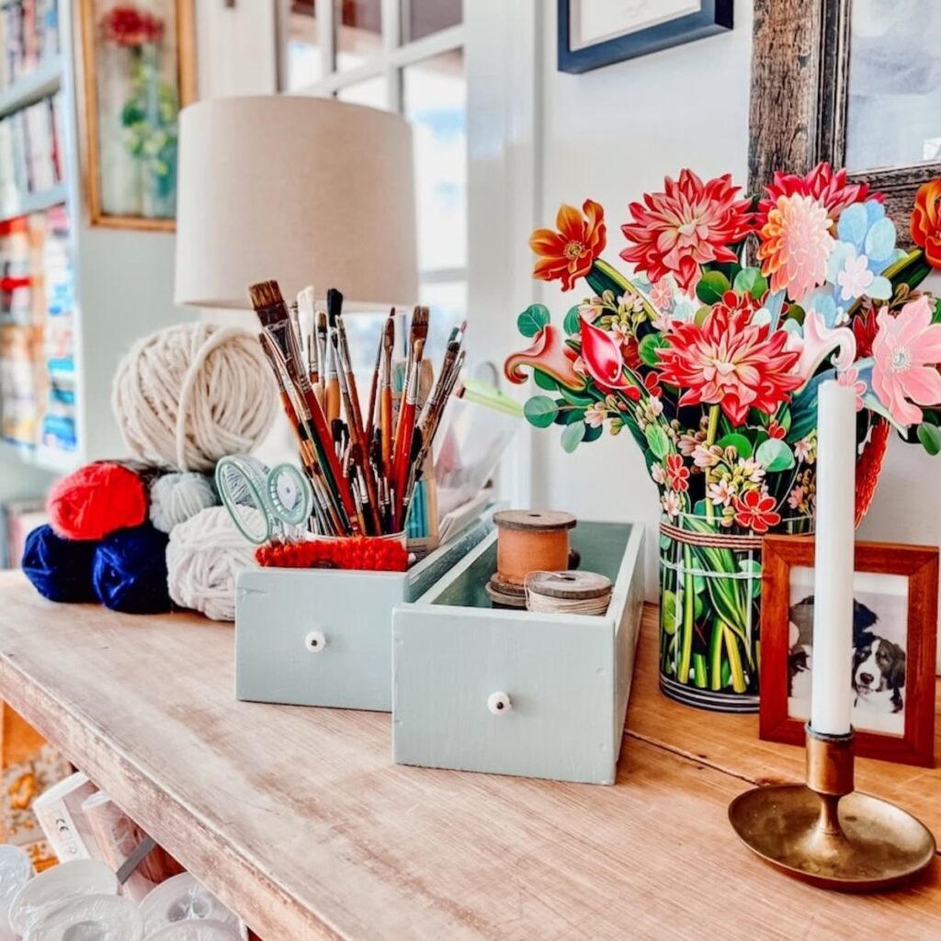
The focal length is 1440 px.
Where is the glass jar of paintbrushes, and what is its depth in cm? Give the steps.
Location: (344, 439)
Opposite edges: (332, 566), (341, 296)
Span in the image = √((341 - 332)² + (566 - 296)²) = 270 px
Physical span ≈ 22.9 cm
Depth = focal length × physical span / span in the image = 1440 × 22.9 / 270 = 122.1 cm
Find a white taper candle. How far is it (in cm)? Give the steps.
Location: (833, 561)
Opposite edges: (830, 734), (838, 384)
Span in the image = √((838 - 830)² + (734 - 384)²) = 350 px
Physical span ≈ 21.9 cm
Depth = focal length × physical span / span in the image = 1440 × 21.9 / 350 = 90.1 cm
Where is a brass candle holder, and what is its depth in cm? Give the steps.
Location: (832, 826)
Opposite edges: (740, 794), (930, 862)
Span in the image = √((930 - 740)² + (862 - 794)²) = 202 px
Physical span ≈ 13.1 cm
Depth = focal length × physical span / span in the image = 1440 × 13.1 / 202 = 93.4 cm
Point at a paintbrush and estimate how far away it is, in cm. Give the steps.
Location: (303, 387)
Opposite edges: (262, 281), (356, 530)
Span in the image = √((356 - 262)² + (530 - 281)²) = 266 px
Physical span ≈ 21.8 cm
Depth = focal length × physical span / span in the image = 1440 × 21.8 / 266 = 118.0 cm
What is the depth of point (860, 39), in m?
1.241
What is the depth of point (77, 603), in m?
1.470
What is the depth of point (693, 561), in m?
1.132
